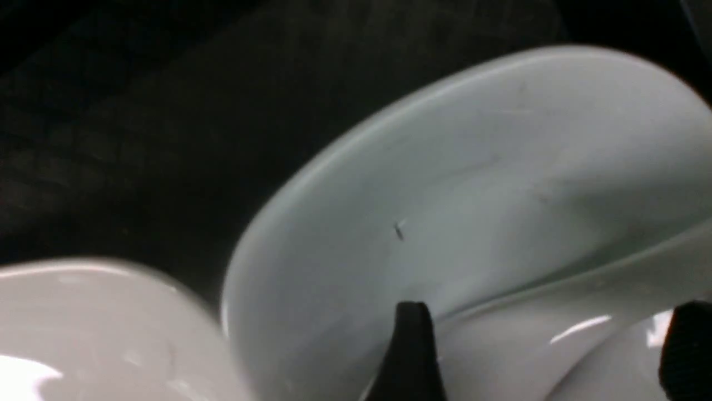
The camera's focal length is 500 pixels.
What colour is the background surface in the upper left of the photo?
Dark grey to black
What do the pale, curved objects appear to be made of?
Glazed ceramic or glossy plastic
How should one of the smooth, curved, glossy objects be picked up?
It should be gripped gently but securely by its rim, as its smooth surface may slip.
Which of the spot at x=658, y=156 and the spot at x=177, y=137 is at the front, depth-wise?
The spot at x=658, y=156.
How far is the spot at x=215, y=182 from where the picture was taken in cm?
Approximately 14.0 centimetres.
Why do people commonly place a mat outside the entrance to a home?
It allows people to wipe dirt and moisture from their shoes before entering.
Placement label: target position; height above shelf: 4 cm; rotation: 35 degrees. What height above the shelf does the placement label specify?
The placement label specifies a height of 4 cm above the shelf.
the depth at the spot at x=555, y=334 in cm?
Approximately 12.9 centimetres.
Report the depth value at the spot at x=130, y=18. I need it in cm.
Approximately 13.1 centimetres.
